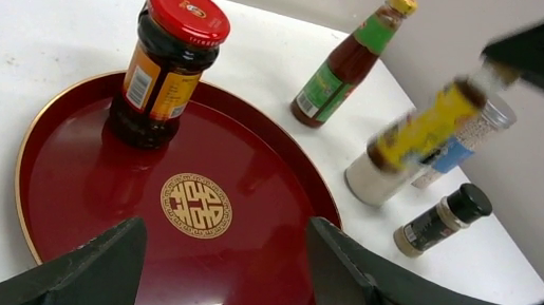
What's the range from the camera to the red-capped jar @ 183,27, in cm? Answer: About 29.1 centimeters.
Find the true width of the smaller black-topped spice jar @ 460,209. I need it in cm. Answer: About 3.4 centimeters.
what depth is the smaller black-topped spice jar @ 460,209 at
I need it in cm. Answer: About 43.0 centimeters.
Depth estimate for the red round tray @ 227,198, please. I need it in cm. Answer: About 40.0 centimeters.
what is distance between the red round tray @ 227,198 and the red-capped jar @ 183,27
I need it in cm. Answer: About 16.9 centimeters.
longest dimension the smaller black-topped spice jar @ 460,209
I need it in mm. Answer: About 110 millimeters.
